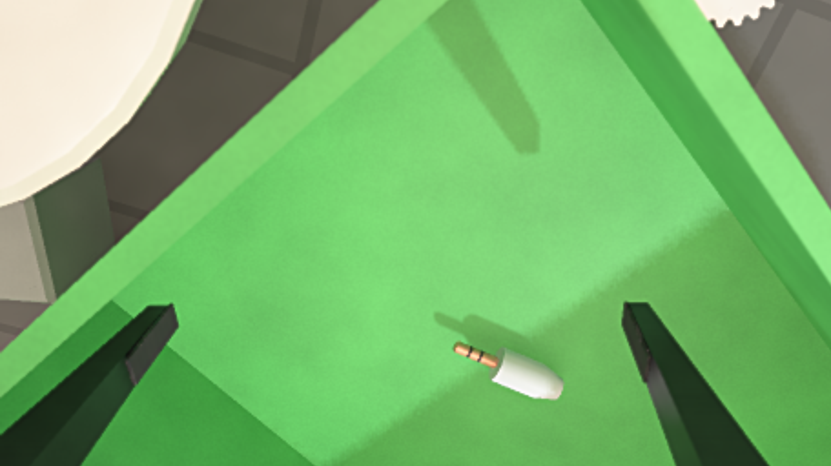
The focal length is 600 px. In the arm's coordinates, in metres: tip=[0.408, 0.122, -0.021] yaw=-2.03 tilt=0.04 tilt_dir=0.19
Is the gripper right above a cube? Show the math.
Cube: at (55, 235)
Spot straight below the gripper: (411, 259)
Error right in the image: about -0.086 m
Error up in the image: about 0.018 m
Image right, in the arm's axes = (cos(yaw), sin(yaw)) = (cos(-2.03), sin(-2.03)) = (-0.443, -0.896)
Image up, in the arm's axes = (-sin(yaw), cos(yaw)) = (0.896, -0.443)
Move = error right * image right + error up * image up = -0.086 * (-0.443, -0.896) + 0.018 * (0.896, -0.443) = (0.054, 0.069) m
Target = tip + move = (0.408, 0.122) + (0.054, 0.069) = (0.462, 0.191) m
Distance to move = sqrt(0.054^2 + 0.069^2) = 0.088 m
Lined up (within 0.02 m)? 0.088 >= 0.02, so no
